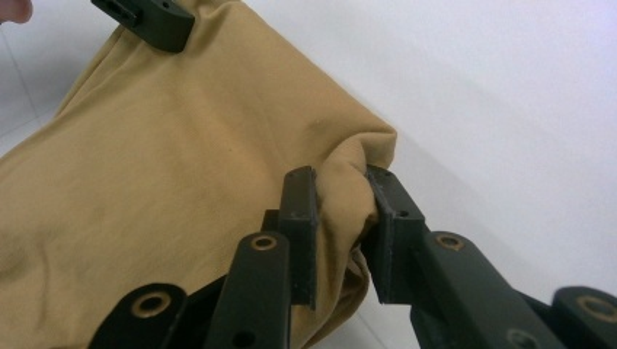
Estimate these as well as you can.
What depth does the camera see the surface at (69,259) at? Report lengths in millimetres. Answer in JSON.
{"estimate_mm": 127}

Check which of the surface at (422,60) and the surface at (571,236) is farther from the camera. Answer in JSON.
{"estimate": "surface at (422,60)"}

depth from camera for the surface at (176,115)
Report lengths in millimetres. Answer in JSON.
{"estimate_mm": 147}

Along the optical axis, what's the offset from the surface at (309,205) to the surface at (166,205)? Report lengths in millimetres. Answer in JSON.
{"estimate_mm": 51}

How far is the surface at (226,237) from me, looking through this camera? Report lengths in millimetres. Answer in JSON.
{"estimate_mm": 116}

